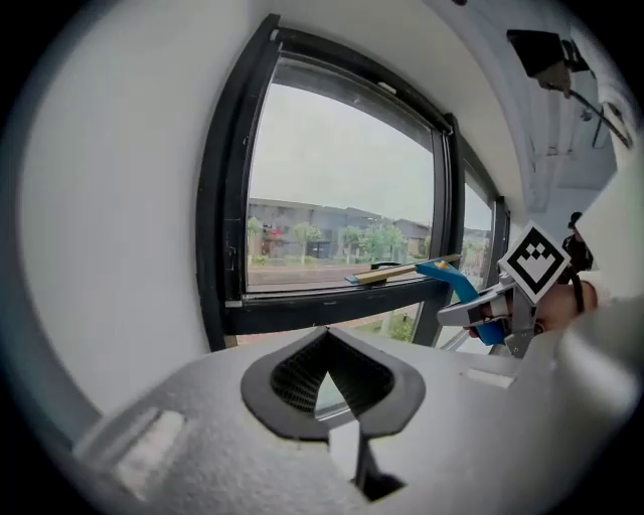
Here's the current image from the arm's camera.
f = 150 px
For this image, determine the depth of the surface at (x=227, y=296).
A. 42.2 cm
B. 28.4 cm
B
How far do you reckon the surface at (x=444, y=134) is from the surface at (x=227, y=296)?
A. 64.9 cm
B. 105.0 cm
B
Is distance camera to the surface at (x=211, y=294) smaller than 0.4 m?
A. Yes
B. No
A
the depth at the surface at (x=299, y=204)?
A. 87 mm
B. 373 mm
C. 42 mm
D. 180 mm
B
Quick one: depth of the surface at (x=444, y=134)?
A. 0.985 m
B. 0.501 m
B
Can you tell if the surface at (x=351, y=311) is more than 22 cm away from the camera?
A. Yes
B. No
A
